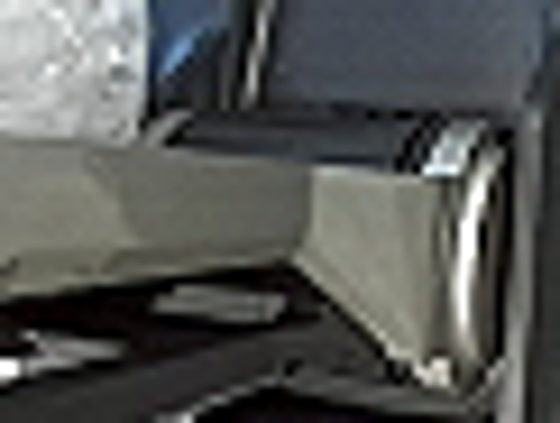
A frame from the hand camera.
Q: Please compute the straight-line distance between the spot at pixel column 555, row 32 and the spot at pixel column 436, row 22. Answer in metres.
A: ~0.070 metres
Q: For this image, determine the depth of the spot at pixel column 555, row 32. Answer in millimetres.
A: ~384 millimetres
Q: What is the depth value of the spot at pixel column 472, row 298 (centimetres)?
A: ~32.2 centimetres
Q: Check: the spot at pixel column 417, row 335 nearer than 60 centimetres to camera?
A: yes
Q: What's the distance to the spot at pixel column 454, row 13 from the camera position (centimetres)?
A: ~42.5 centimetres
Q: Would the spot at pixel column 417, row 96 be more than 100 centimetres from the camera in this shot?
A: no
